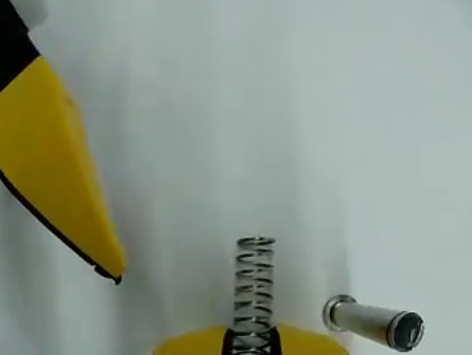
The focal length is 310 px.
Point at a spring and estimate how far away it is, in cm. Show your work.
Position in the image: (254, 280)
Endpoints: (234, 299), (273, 300)
Size in the image = √((273 - 234)² + (300 - 299)²) = 39 px
True size ≈ 1.7 cm
Depth = focal length · true size / size in the image = 310 · 1.7 / 39 = 13.5 cm
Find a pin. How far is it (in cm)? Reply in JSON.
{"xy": [374, 321], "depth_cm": 8.1}
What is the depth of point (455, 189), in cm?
14.3
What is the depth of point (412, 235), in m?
0.136
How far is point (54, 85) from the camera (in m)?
0.048
